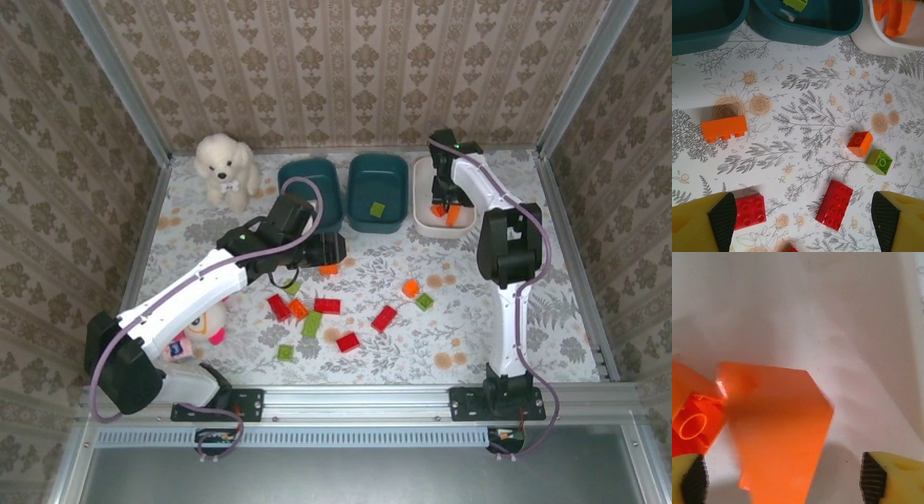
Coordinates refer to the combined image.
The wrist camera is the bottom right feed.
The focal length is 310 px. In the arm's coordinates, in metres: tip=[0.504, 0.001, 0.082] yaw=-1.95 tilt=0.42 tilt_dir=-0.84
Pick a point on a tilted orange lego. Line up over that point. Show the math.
Tilted orange lego: at (775, 421)
Spot straight below the gripper: (776, 451)
Gap right in the image ≈ 0.000 m
Gap up in the image ≈ 0.011 m
Image right, in the arm's axes = (cos(yaw), sin(yaw)) = (cos(-1.95), sin(-1.95)) = (-0.370, -0.929)
Image up, in the arm's axes = (-sin(yaw), cos(yaw)) = (0.929, -0.370)
Move = gap right × image right + gap up × image up = 0.000 × (-0.370, -0.929) + 0.011 × (0.929, -0.370) = (0.010, -0.004) m
Target = tip + move = (0.504, 0.001) + (0.010, -0.004) = (0.514, -0.003) m
Length of the move = √(0.010² + (-0.004)²) = 0.011 m
Lined up before moving (within 0.02 m)? 0.011 < 0.02, so yes
